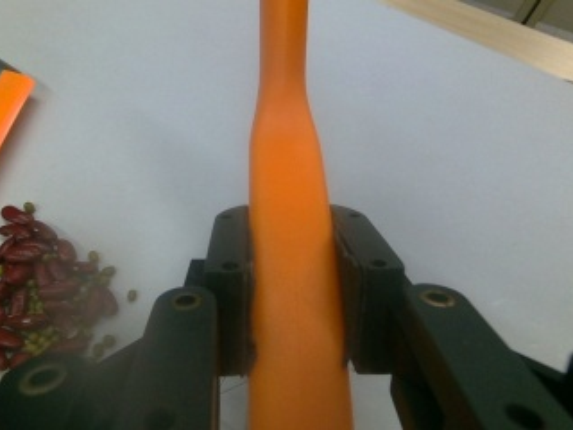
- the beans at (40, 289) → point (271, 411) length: 5.0 inches
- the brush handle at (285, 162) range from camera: 4.3 inches
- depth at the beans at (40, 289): 6.0 inches
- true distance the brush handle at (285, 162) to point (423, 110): 7.0 inches
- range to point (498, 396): 2.0 inches
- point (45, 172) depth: 7.6 inches
